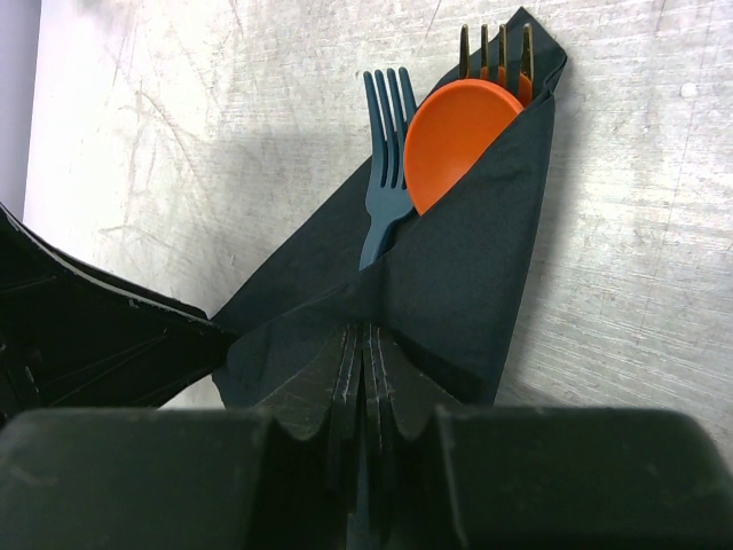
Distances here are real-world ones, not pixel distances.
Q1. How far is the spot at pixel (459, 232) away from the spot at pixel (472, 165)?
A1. Somewhere around 1.9 centimetres.

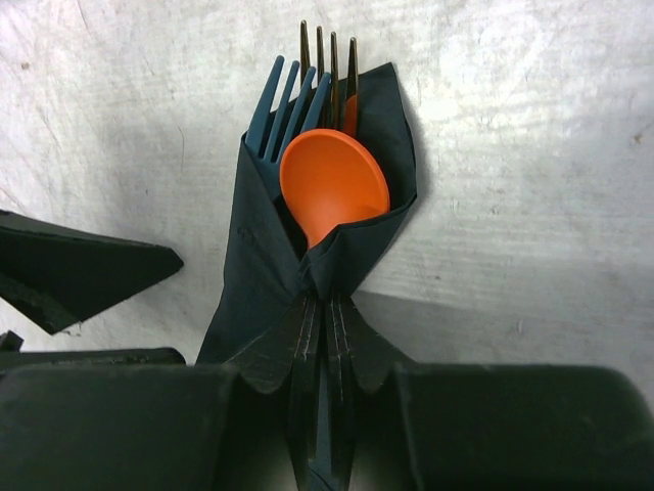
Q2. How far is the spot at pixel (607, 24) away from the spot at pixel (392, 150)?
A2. Somewhere around 6.0 centimetres.

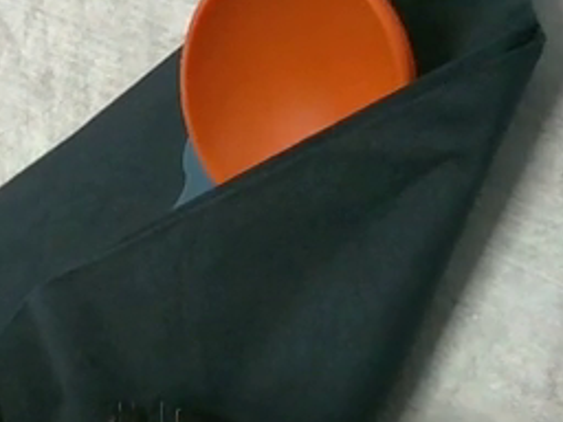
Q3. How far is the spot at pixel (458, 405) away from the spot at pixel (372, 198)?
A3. Somewhere around 3.2 centimetres.

